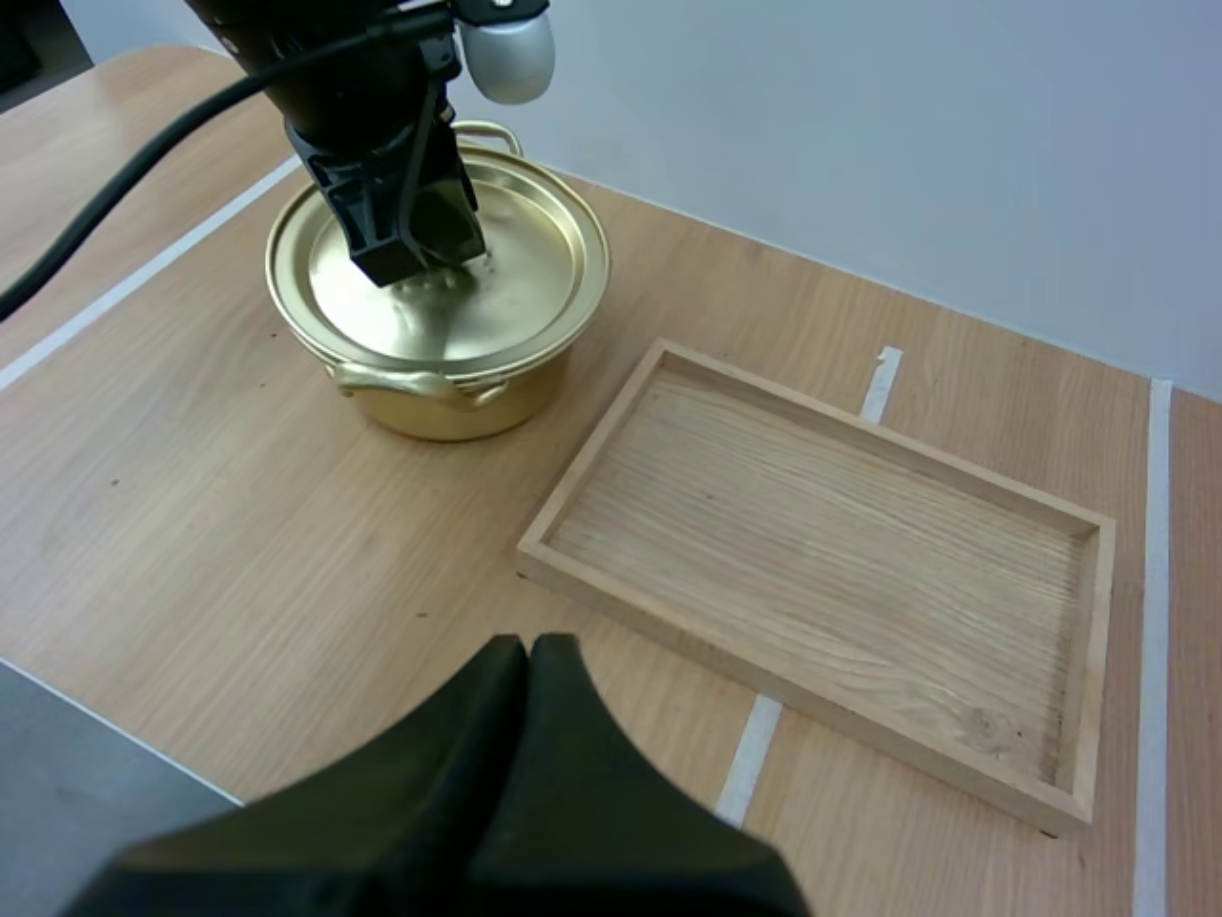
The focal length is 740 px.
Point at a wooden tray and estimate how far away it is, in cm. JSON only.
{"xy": [821, 518], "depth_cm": 38.0}
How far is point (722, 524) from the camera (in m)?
0.37
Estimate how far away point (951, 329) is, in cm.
48.4
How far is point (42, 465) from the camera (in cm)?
37.5
